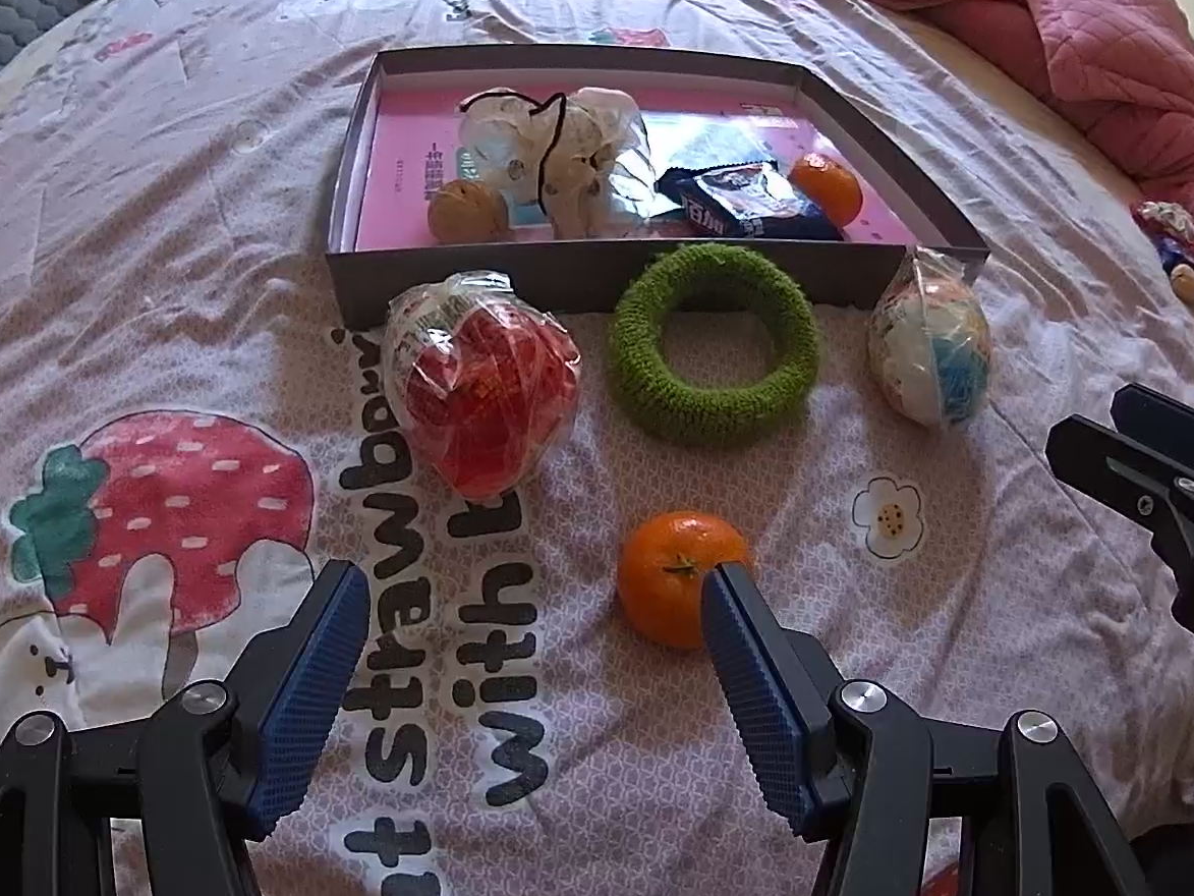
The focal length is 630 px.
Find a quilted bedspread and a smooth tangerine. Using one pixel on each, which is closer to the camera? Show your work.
Quilted bedspread: at (43, 281), depth ≈ 23.9 cm
Smooth tangerine: at (679, 576), depth ≈ 15.7 cm
Compare the depths: 15.7 < 23.9
Closer to the camera: smooth tangerine
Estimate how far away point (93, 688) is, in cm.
14.3
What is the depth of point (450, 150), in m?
0.318
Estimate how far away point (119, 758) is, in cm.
6.1
